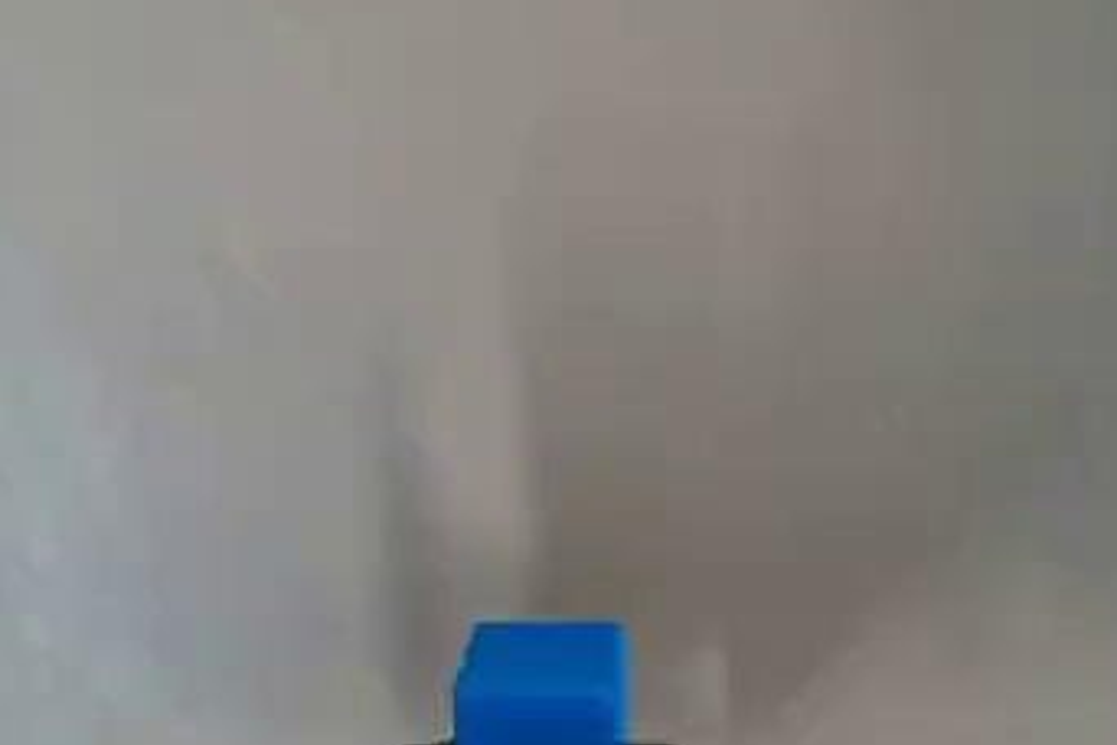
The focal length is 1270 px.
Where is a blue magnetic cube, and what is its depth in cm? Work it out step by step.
Pixel: (543, 713)
Edge pixels: (455, 731), (628, 731)
Span in the image = 628 - 455 = 173 px
Real span ~ 1.9 cm
Depth = focal length * real span / span in the image = 1270 * 1.9 / 173 = 13.9 cm
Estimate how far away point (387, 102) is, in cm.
17.7
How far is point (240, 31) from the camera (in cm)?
17.6
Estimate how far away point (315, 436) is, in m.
0.184
